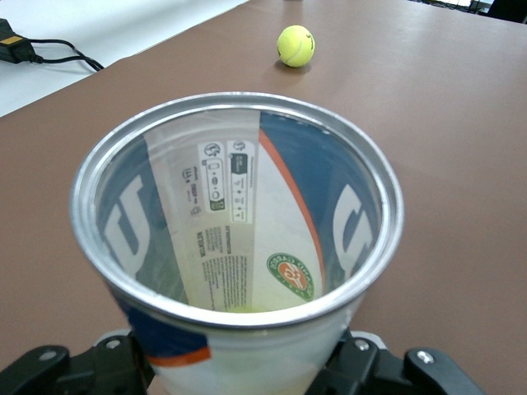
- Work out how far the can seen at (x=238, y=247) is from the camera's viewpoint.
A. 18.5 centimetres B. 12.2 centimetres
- A.
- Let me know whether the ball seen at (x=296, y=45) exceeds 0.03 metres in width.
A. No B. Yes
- B.
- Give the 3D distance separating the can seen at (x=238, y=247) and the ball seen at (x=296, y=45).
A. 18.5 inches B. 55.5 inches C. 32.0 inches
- A.
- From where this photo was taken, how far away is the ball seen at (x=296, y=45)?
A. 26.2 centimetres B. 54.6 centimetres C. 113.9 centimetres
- B.
